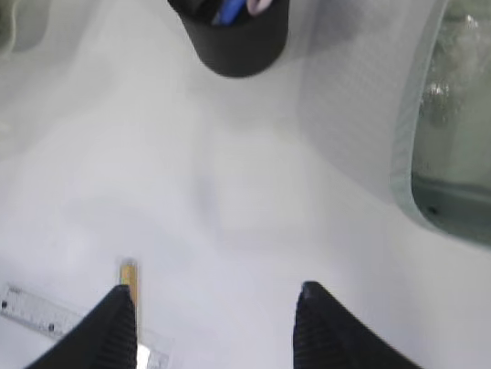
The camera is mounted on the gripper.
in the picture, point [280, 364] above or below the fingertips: Below
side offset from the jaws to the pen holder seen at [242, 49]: Right 1.0 inches
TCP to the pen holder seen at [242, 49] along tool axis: 8.8 inches
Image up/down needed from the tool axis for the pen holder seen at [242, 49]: Up
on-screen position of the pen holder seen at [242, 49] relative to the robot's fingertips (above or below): Above
